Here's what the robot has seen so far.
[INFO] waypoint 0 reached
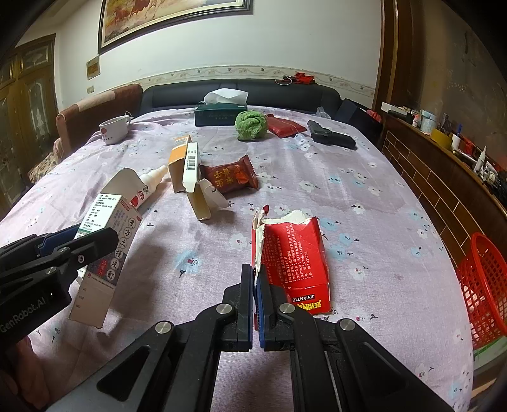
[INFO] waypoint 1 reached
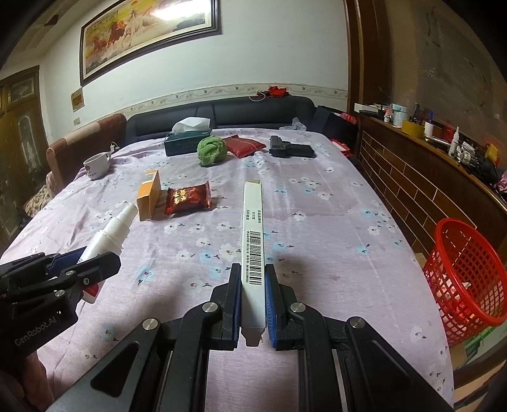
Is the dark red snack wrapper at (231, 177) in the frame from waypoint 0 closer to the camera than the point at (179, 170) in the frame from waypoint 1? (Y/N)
Y.
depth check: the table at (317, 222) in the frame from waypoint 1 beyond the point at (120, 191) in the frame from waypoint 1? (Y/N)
N.
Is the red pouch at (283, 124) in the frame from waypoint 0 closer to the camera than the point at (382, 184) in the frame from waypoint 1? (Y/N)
Y.
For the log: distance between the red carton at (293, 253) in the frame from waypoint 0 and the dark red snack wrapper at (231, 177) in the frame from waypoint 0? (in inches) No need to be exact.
About 5 inches.
